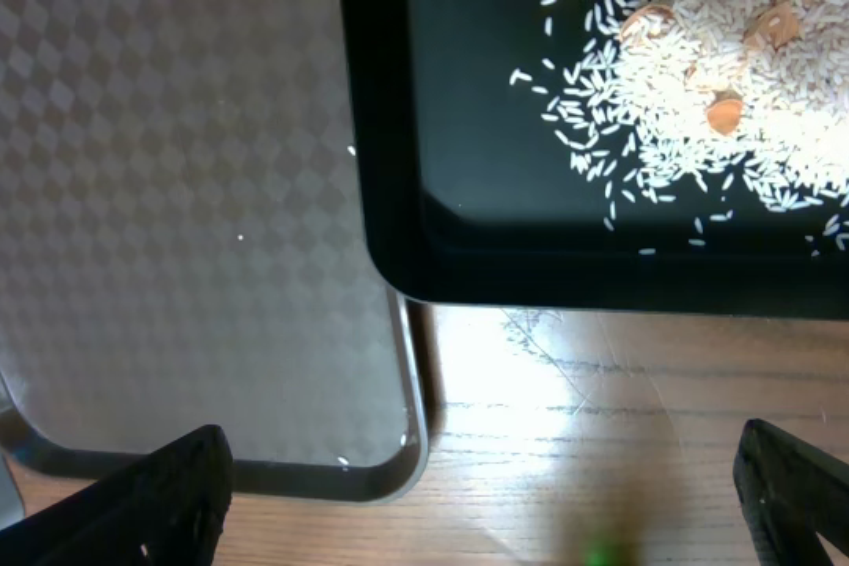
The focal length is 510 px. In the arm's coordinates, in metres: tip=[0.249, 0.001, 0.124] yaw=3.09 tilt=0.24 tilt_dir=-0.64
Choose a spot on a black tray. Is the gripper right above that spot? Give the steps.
Black tray: pixel (486, 235)
Going straight down, the gripper lands at: (533, 285)
Gap right in the image ≈ -0.024 m
Gap up in the image ≈ 0.014 m
Image right, in the arm's axes = (cos(yaw), sin(yaw)) = (cos(3.09), sin(3.09)) = (-0.999, 0.052)
Image up, in the arm's axes = (-sin(yaw), cos(yaw)) = (-0.052, -0.999)
Move = gap right · image right + gap up · image up = -0.024 · (-0.999, 0.052) + 0.014 · (-0.052, -0.999) = (0.023, -0.015) m
Goal = tip + move = (0.249, 0.001) + (0.023, -0.015) = (0.272, -0.014) m
Length of the move = √(0.023² + (-0.015)²) = 0.027 m
Lined up (within 0.02 m)? 0.027 ≥ 0.02, so no
